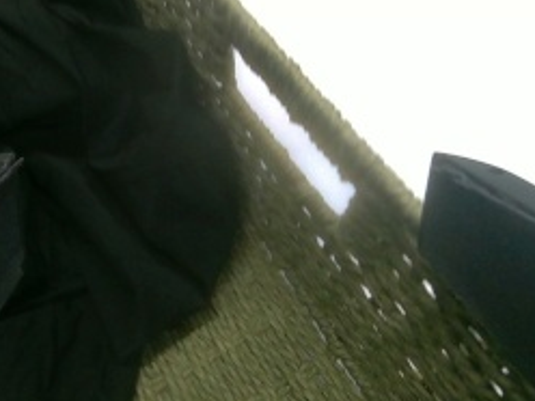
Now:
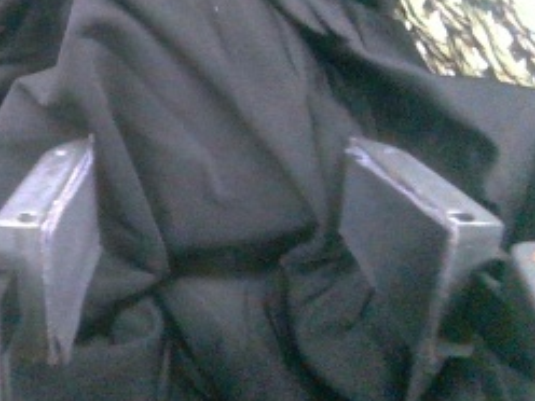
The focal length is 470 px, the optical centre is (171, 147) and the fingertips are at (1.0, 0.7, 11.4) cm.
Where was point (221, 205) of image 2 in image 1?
[35, 91]
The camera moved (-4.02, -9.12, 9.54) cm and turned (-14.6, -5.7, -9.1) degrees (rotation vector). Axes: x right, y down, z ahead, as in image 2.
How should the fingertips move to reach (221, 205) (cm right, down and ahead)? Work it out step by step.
Same point in image 1: (35, 91)
Lens distortion: small
Corrected for the turn = (35, 91) rotated by (14.6, 5.7, 9.1) degrees = (97, -53)
Parallax in y = -53 − 205 = -258 px
Pixels from centre = -53 − 147 = -200 px
Depth = (focal length × move down − pixels from centre × move ahead) ÷ parallax = (470 × (-9.12) − (-200) × 9.54) ÷ (-258) = (-4286.4 − (-1908)) ÷ (-258) = -2378.4 ÷ (-258) = 9.2 cm
Right of the camera = (x − centre x) × depth ÷ focal length = (221 − 171) × 9.2 ÷ 470 = 1.0 cm
Down from the camera = (y − centre y) × depth ÷ focal length = (205 − 147) × 9.2 ÷ 470 = 1.1 cm
Offset = (right, down, depth) − fingertips = (1.0, 1.1, 9.2) − (1.0, 0.7, 11.4) = (0.0, 0.4, -2.2) cm
Is that point where the fingertips would close? yes
